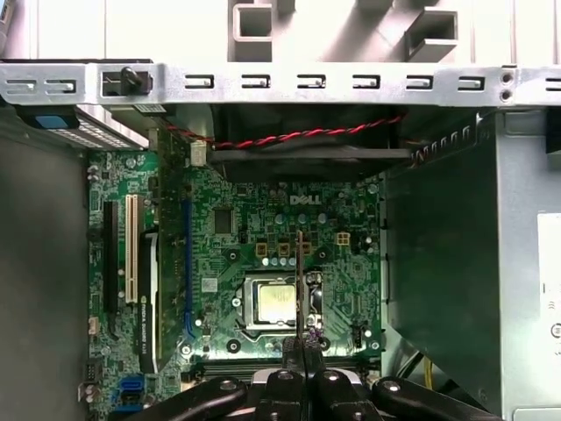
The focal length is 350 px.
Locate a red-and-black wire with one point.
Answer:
(307, 135)

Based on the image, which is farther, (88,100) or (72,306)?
(72,306)

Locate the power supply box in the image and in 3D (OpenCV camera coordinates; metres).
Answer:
[447, 264], at (0.097, 0.028, 0.200)

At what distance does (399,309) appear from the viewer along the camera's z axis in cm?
27.6

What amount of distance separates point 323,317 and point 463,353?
125mm

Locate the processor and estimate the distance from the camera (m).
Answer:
[273, 303], 0.286 m

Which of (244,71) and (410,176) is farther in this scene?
(410,176)

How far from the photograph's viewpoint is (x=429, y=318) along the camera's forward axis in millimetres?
224

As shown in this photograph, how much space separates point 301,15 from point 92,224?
255mm

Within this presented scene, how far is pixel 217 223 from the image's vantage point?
0.951 ft

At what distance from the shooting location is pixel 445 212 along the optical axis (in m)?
0.201

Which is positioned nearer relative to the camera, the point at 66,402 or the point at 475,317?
the point at 475,317

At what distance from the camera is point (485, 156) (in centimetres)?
16.3

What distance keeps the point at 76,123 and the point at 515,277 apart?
0.708 ft

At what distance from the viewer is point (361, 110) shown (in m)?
0.146

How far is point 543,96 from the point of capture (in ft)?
0.468

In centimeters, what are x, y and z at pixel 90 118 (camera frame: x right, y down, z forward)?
(-11.1, -5.7, 20.2)

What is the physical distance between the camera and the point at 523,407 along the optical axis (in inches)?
6.03

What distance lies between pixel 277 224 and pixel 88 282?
165mm

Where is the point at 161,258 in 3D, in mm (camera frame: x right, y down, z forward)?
(-74, 27, 219)
